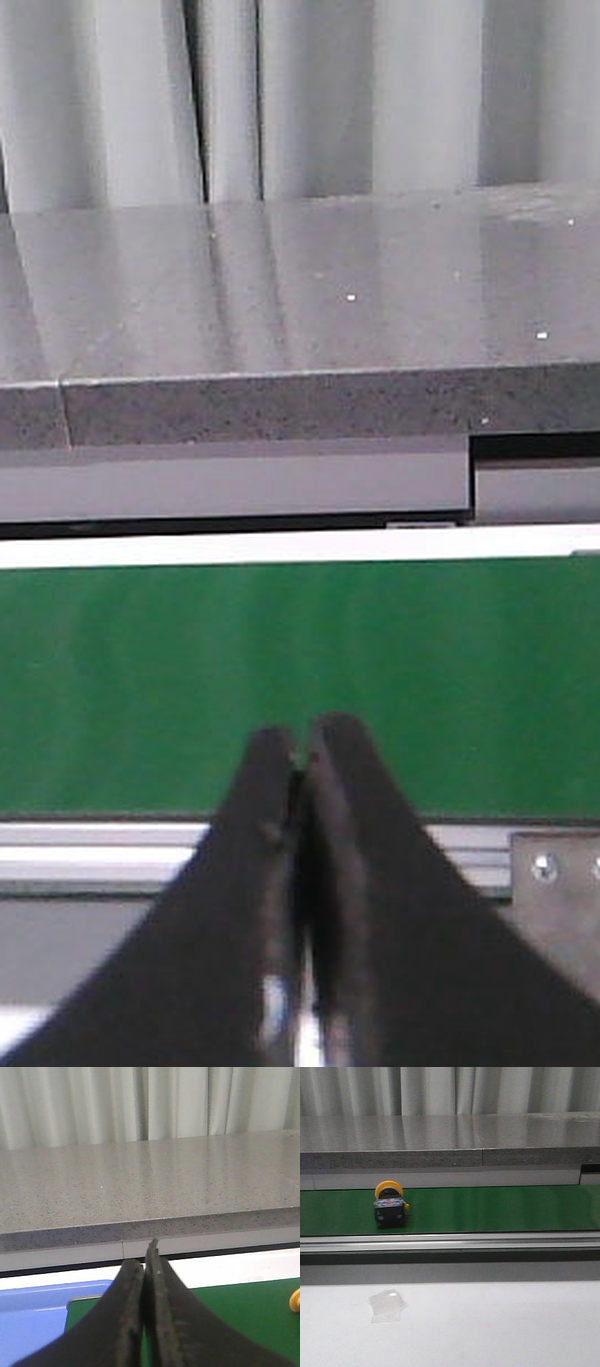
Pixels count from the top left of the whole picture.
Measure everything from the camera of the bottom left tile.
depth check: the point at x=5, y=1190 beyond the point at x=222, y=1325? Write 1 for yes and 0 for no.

1

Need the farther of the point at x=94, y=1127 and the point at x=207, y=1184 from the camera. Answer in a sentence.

I think the point at x=94, y=1127.

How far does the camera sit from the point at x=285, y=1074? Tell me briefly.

111.0 cm.

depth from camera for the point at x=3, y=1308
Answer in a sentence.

The depth is 53.3 cm.

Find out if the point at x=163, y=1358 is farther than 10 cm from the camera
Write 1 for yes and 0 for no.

0

